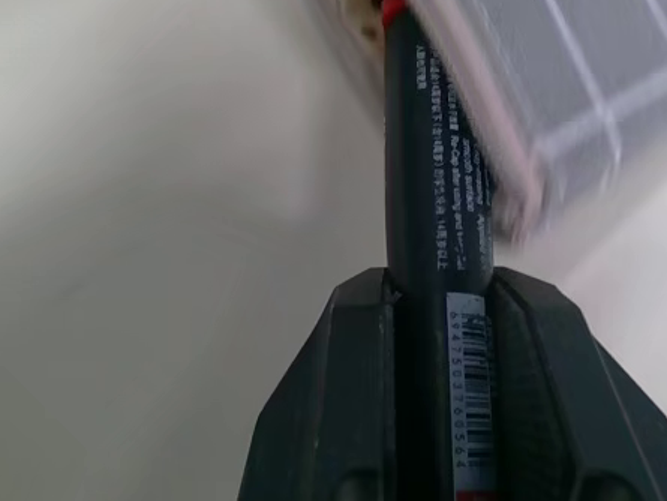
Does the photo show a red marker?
yep
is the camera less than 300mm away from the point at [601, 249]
yep
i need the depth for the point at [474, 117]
around 94mm
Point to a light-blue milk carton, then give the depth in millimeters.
not found
